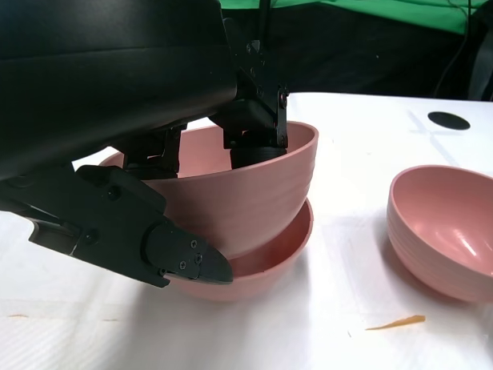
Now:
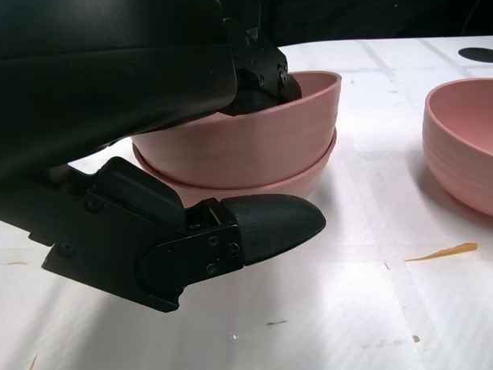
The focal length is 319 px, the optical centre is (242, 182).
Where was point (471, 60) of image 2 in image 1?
[438, 125]
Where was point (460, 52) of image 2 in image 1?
[429, 115]
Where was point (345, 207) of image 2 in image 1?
[317, 272]
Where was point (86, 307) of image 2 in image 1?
[82, 363]
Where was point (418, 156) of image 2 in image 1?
[383, 227]
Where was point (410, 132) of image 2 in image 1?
[379, 201]
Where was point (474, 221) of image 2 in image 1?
[426, 293]
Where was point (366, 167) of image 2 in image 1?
[338, 233]
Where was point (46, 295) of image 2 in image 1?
[45, 349]
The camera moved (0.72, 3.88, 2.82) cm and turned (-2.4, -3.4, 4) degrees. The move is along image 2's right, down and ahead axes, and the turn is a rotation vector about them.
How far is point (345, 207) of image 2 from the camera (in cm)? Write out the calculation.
In image 1: (317, 272)
Lens distortion: small
Without the rotation = (317, 272) rotated by (2.4, 3.4, -4) degrees = (342, 253)
Parallax in y = 253 - 207 = 46 px
Pixels from centre = 253 - 182 = 71 px
Depth = (focal length * move down - pixels from centre * move ahead) / parallax = (319 * 3.88 - 71 * 2.82) / 46 = (1237.72 - 200.22) / 46 = 1037.5 / 46 = 22.6 cm
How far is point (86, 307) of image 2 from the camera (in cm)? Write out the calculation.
In image 1: (82, 363)
Lens distortion: small
Without the rotation = (82, 363) rotated by (2.4, 3.4, -4) degrees = (120, 351)
Parallax in y = 351 - 307 = 44 px
Pixels from centre = 351 - 182 = 169 px
Depth = (focal length * move down - pixels from centre * move ahead) / parallax = (319 * 3.88 - 169 * 2.82) / 44 = (1237.72 - 476.58) / 44 = 761.14 / 44 = 17.3 cm
